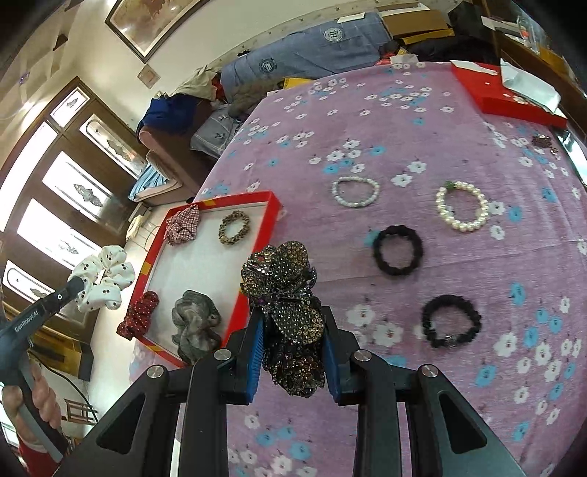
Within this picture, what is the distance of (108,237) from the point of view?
8.421 ft

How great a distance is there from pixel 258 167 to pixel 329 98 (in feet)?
0.840

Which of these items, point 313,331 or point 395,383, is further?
point 313,331

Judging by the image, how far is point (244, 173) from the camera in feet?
1.388

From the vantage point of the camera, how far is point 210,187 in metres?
0.457

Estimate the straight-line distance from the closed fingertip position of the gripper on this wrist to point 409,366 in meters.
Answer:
0.127

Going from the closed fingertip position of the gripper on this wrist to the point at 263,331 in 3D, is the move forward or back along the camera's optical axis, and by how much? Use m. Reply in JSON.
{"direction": "back", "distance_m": 0.025}

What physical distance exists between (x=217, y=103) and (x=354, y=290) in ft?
7.001

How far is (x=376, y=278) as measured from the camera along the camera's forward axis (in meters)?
0.216

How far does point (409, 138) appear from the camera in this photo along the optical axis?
27.8cm

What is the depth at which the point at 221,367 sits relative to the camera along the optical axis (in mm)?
71

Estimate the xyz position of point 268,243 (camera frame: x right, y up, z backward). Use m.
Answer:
(-0.029, 0.013, -0.303)

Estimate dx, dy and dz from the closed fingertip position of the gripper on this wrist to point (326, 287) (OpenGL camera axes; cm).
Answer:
(3.8, 0.0, -10.7)

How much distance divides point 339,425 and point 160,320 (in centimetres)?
31.2

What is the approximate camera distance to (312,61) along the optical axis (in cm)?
112.5

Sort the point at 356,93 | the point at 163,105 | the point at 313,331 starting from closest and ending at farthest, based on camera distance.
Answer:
1. the point at 313,331
2. the point at 356,93
3. the point at 163,105

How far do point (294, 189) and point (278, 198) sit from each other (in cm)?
2.8

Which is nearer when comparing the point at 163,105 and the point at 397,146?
the point at 397,146

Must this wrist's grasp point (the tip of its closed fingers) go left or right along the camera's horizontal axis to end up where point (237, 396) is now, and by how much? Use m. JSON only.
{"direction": "left", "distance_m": 0.019}

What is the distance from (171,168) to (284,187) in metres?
1.767

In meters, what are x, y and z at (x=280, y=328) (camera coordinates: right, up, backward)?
(-0.004, -0.034, -0.098)

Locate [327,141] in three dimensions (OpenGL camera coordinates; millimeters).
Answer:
(66, 195, -356)

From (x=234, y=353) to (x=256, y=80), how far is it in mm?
1920

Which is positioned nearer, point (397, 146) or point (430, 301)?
point (430, 301)

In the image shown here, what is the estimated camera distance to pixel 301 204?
1.024 feet

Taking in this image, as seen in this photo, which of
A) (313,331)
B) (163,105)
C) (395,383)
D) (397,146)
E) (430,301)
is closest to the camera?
(395,383)

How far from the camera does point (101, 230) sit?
245.8 centimetres
